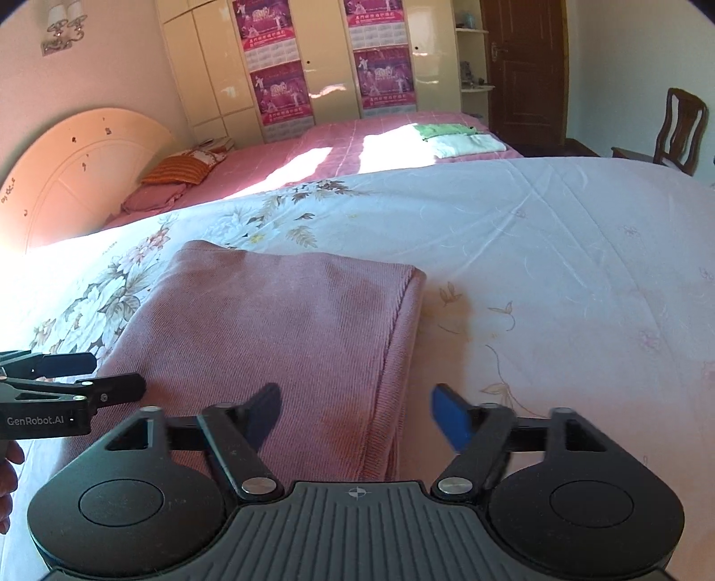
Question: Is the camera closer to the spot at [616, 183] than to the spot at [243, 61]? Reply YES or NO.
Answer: YES

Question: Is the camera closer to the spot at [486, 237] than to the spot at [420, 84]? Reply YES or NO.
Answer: YES

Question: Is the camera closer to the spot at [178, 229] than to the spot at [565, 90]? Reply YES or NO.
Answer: YES

